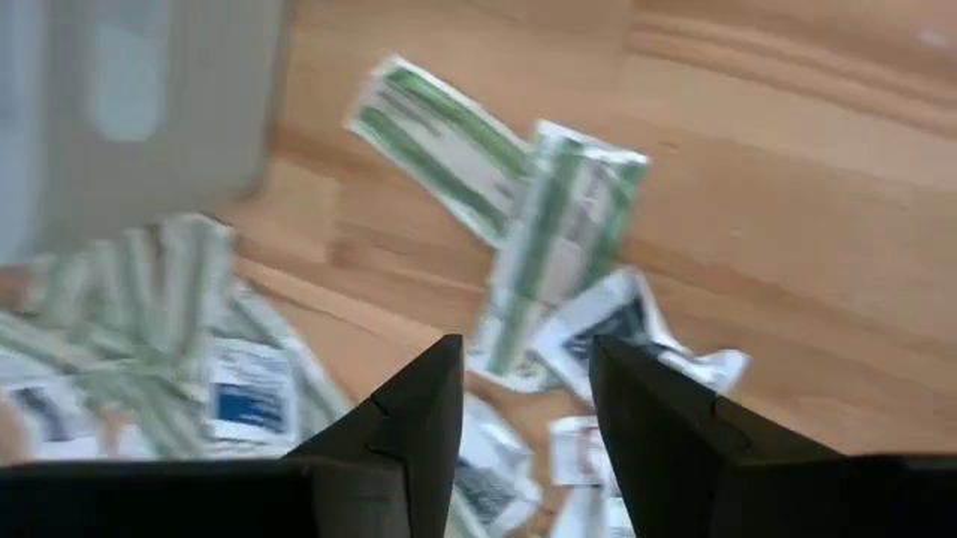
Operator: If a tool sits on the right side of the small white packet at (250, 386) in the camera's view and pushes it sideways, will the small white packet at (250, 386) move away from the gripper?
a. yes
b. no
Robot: a.
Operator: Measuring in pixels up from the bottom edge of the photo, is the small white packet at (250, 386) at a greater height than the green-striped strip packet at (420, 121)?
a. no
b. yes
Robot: a.
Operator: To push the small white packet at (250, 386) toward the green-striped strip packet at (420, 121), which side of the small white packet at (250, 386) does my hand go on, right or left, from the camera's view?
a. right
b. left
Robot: b.
